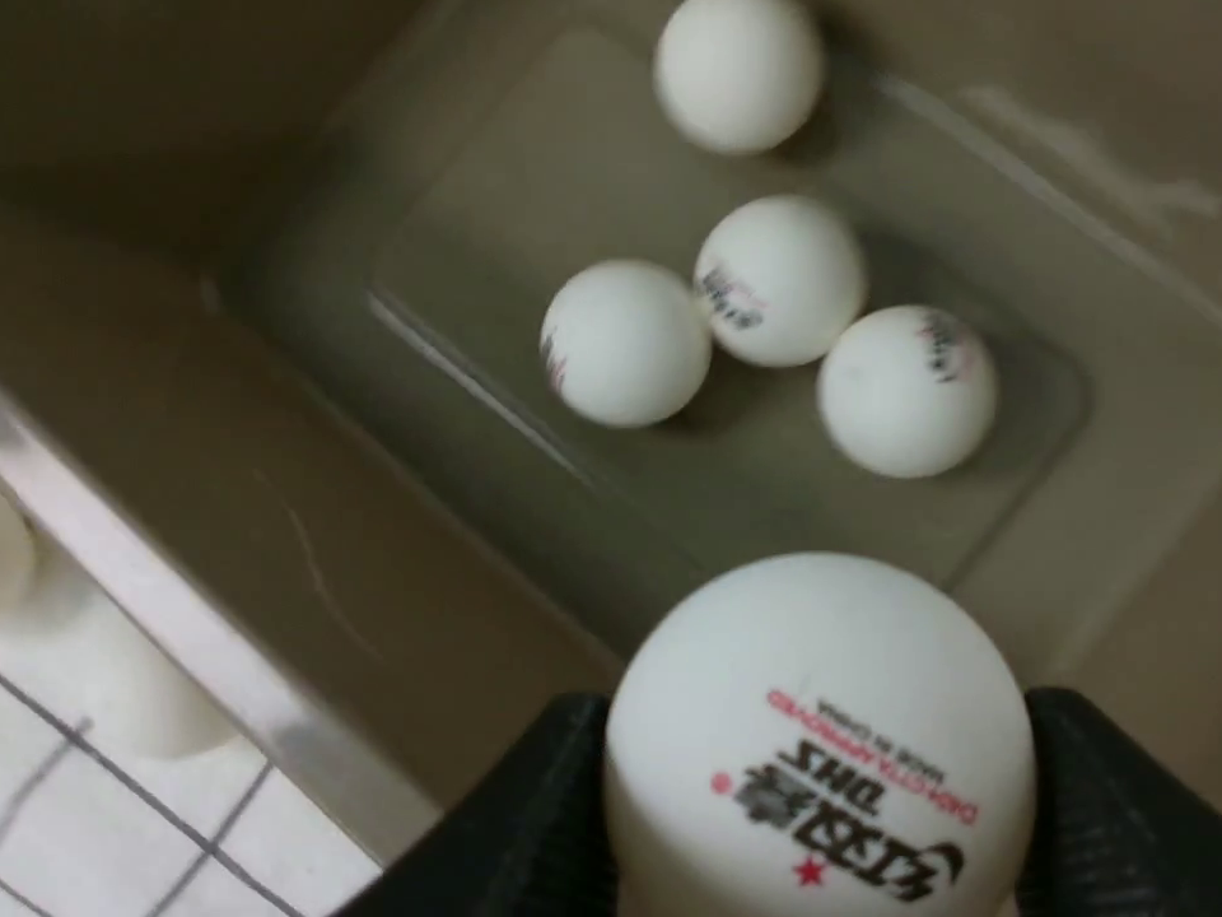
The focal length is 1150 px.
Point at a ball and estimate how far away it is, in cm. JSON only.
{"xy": [820, 778], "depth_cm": 9.0}
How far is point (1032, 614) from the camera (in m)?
0.284
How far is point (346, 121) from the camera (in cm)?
33.2
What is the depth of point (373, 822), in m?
0.203
